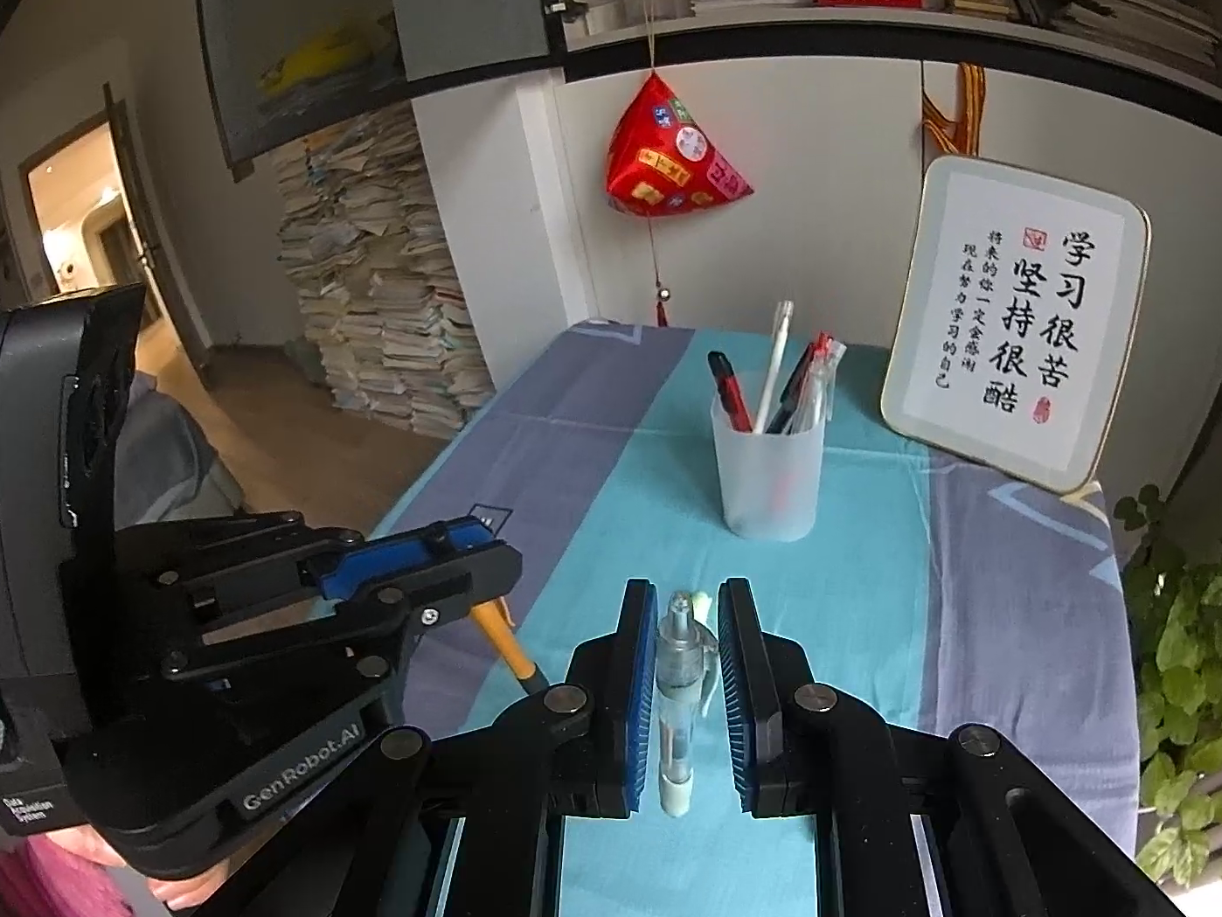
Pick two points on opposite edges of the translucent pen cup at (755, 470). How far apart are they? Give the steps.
Physical span ≈ 6.4 cm
Edge pixels: (718, 466), (820, 478)
Span in the image = √((820 − 718)² + (478 − 466)²) = 103 px
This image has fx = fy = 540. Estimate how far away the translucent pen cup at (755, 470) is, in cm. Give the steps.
Distance = focal length × physical span ÷ span in the image = 540 × 6.4 ÷ 103 = 33.6 cm
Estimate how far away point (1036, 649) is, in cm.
26.3
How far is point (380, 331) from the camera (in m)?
1.23
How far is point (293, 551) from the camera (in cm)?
12.5
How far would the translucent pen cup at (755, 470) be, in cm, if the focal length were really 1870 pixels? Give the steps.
Distance = focal length × physical span ÷ span in the image = 1870 × 6.4 ÷ 103 = 116.2 cm
